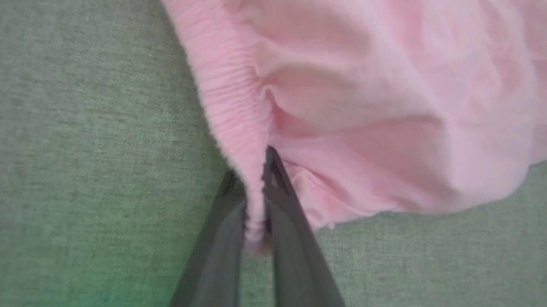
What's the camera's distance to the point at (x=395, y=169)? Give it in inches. 3.9
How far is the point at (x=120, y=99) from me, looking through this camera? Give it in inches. 3.4
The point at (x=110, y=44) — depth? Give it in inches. 3.5
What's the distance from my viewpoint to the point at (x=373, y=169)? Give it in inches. 3.9
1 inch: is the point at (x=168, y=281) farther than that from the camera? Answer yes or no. Yes
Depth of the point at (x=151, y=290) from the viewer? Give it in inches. 3.2
